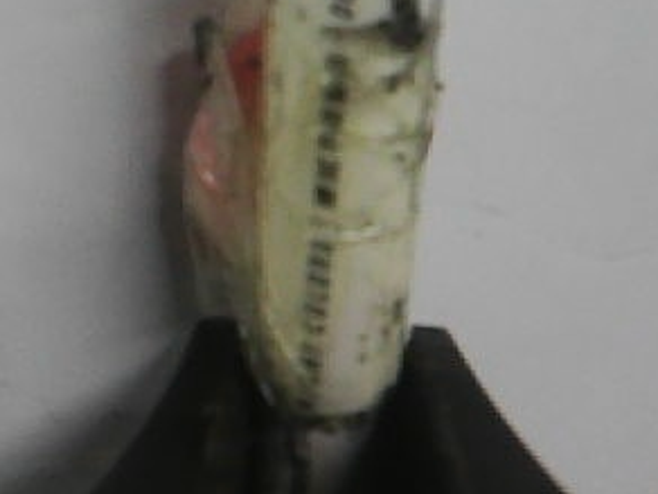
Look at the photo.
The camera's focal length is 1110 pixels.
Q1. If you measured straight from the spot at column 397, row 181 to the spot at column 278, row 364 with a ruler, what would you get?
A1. 0.8 inches.

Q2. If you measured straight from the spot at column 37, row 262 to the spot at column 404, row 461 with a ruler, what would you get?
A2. 1.9 inches.

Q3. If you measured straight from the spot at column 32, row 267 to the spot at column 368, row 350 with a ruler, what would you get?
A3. 1.7 inches.

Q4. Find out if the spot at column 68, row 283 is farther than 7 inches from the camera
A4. No.

